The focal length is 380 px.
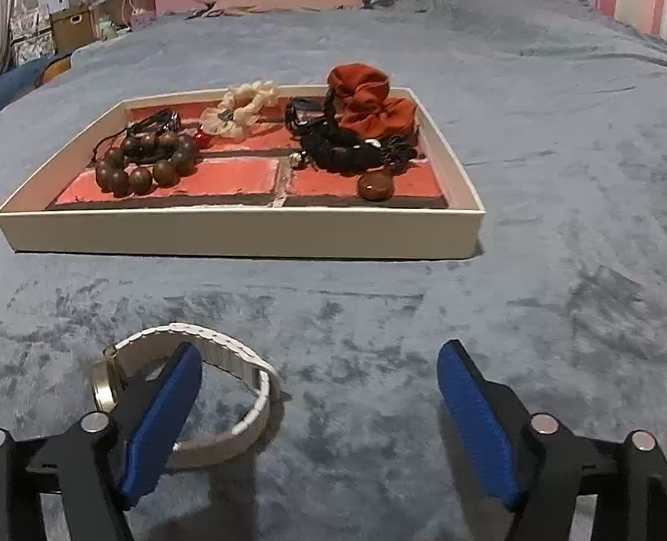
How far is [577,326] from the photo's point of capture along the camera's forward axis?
0.175 metres

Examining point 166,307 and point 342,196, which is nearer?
point 166,307

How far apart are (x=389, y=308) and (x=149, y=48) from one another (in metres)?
1.010

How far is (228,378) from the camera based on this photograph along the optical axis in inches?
6.40

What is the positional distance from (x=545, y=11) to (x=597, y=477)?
1.030 metres

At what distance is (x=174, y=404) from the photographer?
0.090 m

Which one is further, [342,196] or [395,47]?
[395,47]

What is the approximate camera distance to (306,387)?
0.530ft

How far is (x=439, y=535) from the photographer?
0.378 feet

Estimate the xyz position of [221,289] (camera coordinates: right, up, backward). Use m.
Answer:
(-0.060, -0.011, -0.200)

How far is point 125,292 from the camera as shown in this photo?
19.3 cm

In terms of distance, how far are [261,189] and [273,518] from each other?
0.720 feet

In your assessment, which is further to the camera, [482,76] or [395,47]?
[395,47]

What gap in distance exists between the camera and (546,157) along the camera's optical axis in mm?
312

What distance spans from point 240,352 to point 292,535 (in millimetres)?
78

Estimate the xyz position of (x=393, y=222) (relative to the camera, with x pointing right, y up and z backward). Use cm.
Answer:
(3.2, 2.5, -20.0)

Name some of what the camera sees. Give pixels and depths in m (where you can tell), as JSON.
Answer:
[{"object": "tray", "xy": [242, 233], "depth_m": 0.205}, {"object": "white-strap watch", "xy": [192, 400]}, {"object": "grey blanket", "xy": [593, 288], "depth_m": 0.192}]

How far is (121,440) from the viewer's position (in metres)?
0.067
